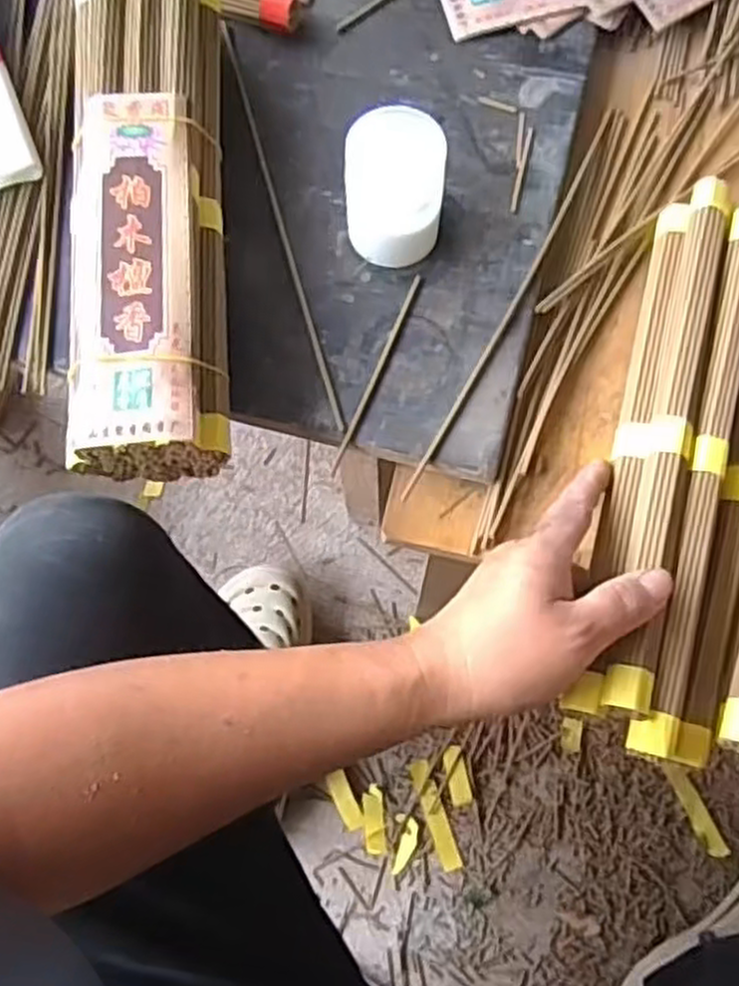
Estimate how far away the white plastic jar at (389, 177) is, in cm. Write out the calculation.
Endpoints: (395, 105), (395, 269)
Physical span: about 9.3 cm
Span in the image = 269 - 105 = 164 px
Focal length: about 780 px
Distance = focal length * physical span / span in the image = 780 * 9.3 / 164 = 44.2 cm
